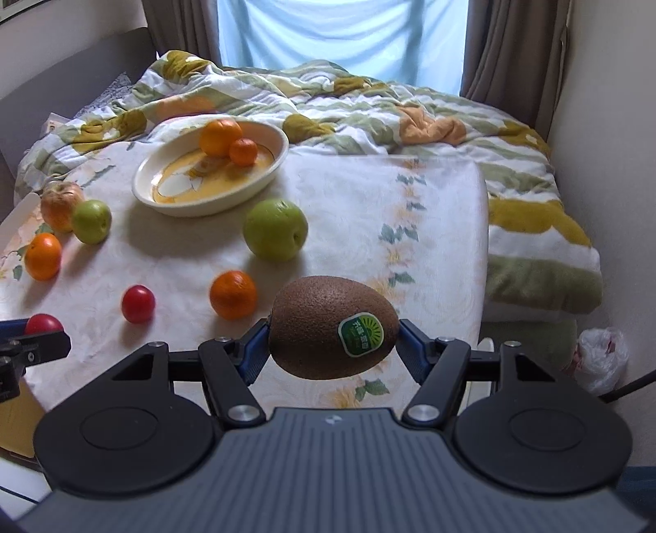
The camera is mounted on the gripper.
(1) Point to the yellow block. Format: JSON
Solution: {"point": null}
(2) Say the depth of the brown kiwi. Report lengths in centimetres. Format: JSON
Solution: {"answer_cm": 11.3}
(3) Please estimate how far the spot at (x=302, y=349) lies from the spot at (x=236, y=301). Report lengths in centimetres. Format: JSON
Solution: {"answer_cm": 10.9}
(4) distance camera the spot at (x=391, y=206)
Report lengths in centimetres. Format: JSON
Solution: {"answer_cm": 30.7}
